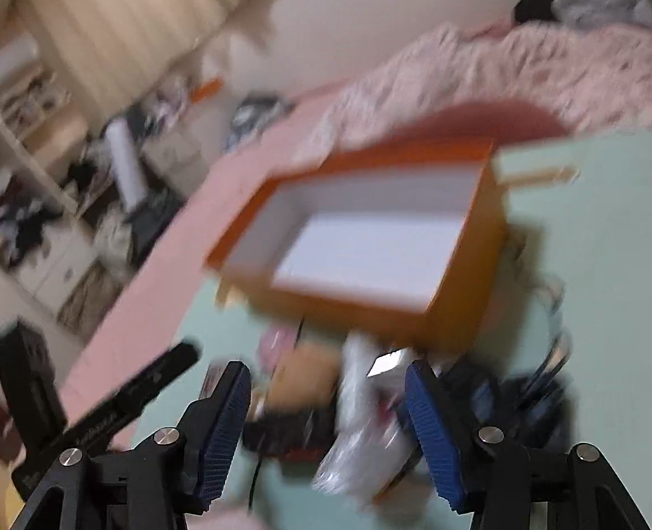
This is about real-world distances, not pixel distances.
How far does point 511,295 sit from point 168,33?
1.795 metres

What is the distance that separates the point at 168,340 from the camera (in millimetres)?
670

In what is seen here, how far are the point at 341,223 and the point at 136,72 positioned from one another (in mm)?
1876

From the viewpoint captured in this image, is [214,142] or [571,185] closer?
[571,185]

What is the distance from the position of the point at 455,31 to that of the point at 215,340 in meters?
1.151

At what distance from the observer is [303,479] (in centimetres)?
18.5

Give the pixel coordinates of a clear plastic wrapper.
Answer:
[361,436]

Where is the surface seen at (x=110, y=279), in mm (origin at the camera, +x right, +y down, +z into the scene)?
(-1275, 73, 1748)

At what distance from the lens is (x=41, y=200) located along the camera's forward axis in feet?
4.609

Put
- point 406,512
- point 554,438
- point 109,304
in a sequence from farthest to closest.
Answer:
point 109,304, point 406,512, point 554,438

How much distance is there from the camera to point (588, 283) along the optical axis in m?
0.165

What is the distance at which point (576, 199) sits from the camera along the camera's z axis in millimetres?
205

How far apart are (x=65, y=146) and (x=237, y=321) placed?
7.369 feet

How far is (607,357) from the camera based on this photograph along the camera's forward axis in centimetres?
13.3

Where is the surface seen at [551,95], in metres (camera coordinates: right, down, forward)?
(0.486, -0.374, 0.561)

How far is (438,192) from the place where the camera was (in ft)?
0.840

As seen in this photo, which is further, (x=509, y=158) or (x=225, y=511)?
(x=509, y=158)

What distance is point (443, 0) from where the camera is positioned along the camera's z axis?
940 mm
